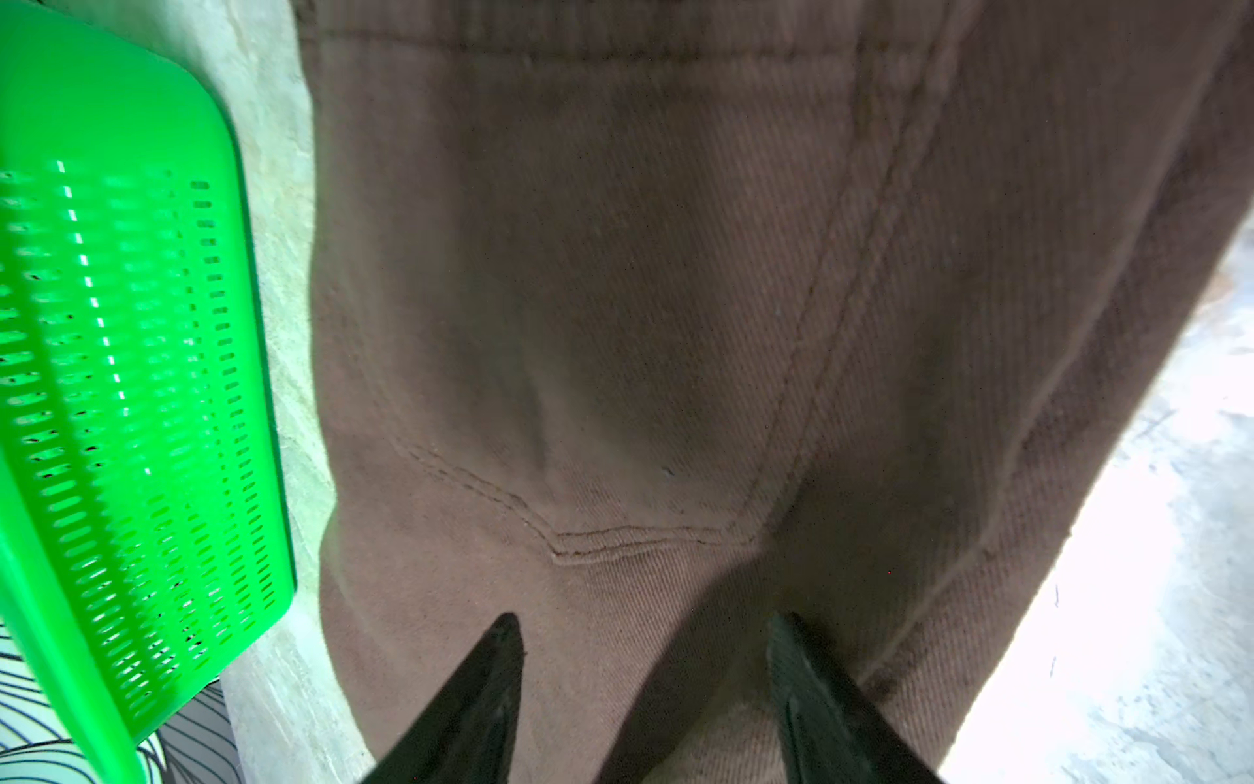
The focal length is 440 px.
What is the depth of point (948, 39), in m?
0.07
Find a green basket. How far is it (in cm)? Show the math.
Pixel: (145, 545)
Opposite edges: (147, 52), (147, 735)
Size in the image = 735 - 52 = 683 px
Real size ≈ 29.8 cm
Distance from the camera = focal length * real size / size in the image = 440 * 29.8 / 683 = 19.2 cm
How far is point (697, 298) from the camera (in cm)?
9.6
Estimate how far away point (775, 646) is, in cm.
8.9
